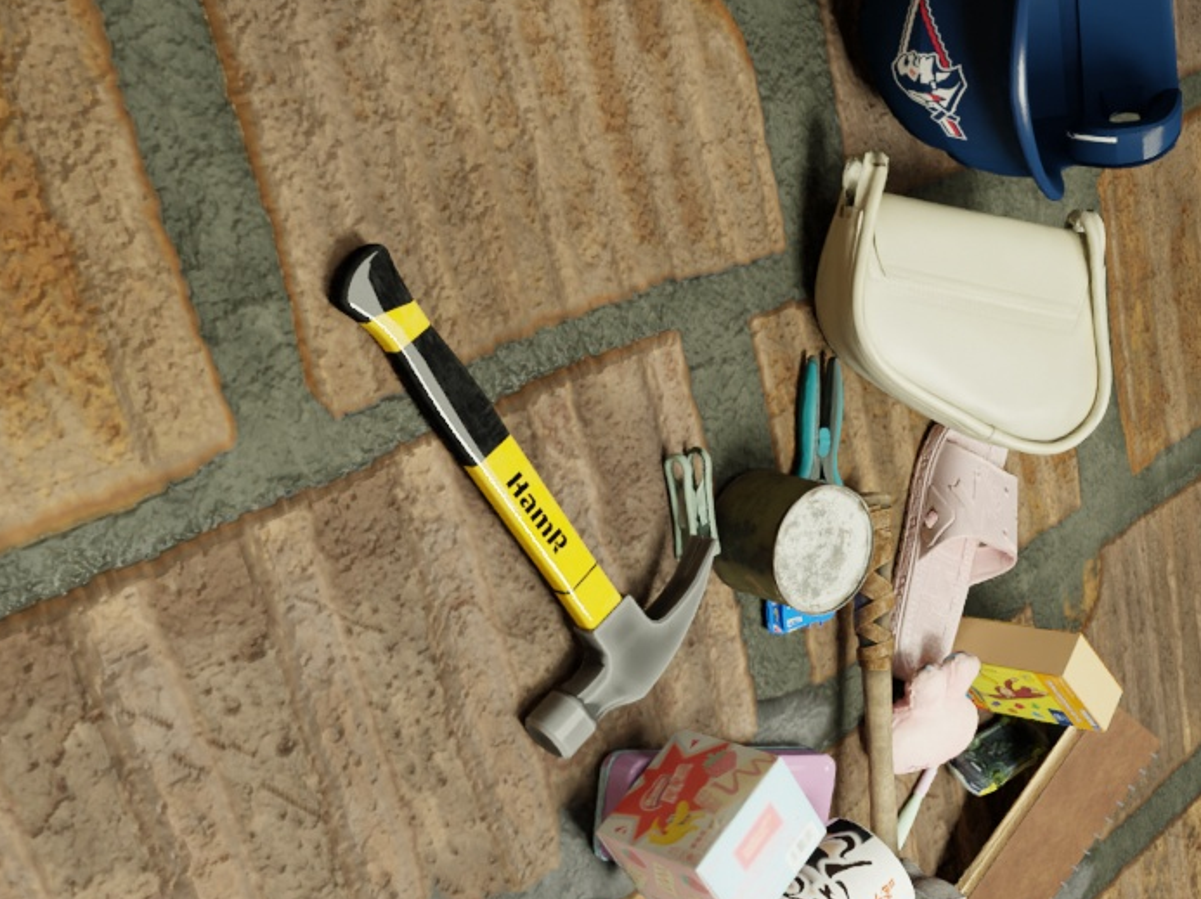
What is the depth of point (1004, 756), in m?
1.338
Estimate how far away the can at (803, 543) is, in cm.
108.7
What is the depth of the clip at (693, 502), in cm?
105.5
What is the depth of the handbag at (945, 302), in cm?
116.5
